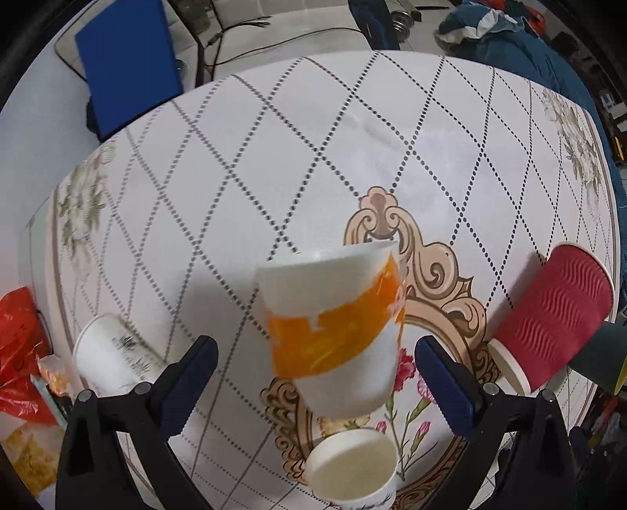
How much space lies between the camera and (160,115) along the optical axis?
171 mm

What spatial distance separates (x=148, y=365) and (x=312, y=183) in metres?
0.187

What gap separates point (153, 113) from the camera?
17.1cm

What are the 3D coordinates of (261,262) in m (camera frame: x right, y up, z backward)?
(-0.039, 0.003, -0.174)

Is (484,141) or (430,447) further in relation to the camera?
(430,447)

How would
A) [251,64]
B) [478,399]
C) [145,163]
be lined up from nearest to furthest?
[478,399], [145,163], [251,64]

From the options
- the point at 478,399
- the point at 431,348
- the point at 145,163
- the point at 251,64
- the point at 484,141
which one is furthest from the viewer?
the point at 251,64

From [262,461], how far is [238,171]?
0.931 feet

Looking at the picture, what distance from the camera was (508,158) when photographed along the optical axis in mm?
151

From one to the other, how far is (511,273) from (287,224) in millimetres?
195

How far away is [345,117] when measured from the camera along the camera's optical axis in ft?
0.527

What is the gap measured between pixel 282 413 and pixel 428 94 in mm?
309

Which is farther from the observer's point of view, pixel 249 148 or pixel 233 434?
pixel 233 434

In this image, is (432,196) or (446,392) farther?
(432,196)

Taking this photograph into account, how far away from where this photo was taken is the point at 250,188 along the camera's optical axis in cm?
17.1

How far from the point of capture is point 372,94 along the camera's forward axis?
157mm

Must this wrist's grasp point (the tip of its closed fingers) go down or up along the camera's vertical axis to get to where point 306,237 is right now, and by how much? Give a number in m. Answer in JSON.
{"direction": "up", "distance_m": 0.056}

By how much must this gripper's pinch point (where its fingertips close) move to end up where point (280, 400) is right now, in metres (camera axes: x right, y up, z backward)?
(-0.029, -0.079, -0.052)

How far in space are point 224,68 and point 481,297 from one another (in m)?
0.750

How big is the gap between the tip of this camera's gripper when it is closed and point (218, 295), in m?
0.091

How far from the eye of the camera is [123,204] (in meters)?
0.180

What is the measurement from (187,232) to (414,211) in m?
0.179

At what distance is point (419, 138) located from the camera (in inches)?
6.21

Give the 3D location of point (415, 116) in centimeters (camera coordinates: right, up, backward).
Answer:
(8.2, 12.3, -15.6)

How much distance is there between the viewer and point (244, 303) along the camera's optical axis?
0.178 metres

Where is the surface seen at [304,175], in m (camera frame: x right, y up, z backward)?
(-0.008, 0.067, -0.167)

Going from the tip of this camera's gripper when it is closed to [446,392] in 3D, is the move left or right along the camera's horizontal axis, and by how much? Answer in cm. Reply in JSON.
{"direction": "right", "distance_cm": 5.4}
